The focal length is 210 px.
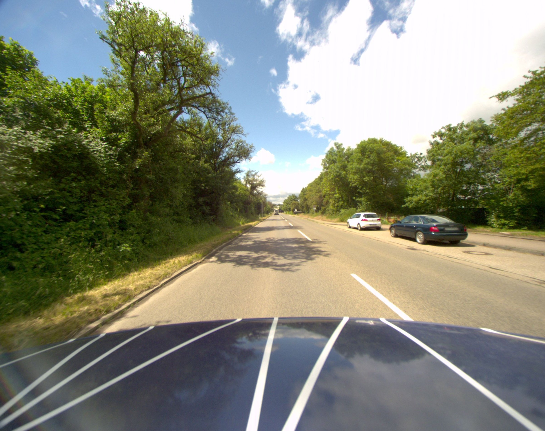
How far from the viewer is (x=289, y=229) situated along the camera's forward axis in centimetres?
1806

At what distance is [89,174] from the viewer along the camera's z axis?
6866mm

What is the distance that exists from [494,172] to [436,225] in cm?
1816

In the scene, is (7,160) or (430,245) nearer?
(7,160)

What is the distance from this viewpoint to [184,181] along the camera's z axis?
34.1ft

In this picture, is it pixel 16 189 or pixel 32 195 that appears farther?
pixel 32 195

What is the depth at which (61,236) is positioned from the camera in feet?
18.4

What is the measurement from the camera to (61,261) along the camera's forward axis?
521 cm

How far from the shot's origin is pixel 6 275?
454 centimetres

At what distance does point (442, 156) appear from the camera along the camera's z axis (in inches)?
813

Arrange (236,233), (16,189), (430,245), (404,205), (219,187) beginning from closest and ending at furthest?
(16,189), (430,245), (236,233), (219,187), (404,205)

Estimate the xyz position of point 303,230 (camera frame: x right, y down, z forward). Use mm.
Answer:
(2600, 1253, 17207)

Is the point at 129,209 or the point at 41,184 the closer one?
the point at 41,184

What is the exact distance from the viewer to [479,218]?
23638mm

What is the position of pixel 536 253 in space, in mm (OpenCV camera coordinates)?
(9345, 1356, 7158)

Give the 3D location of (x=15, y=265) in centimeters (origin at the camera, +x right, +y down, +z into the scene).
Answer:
(-545, 105, 451)

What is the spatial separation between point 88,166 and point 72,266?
3.48 m

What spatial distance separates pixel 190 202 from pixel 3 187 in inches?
433

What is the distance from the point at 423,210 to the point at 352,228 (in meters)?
14.0

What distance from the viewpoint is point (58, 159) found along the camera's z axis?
6810mm

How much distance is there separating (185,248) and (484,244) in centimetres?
1386

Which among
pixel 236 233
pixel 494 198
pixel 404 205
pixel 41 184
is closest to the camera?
pixel 41 184

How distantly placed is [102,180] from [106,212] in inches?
41.1
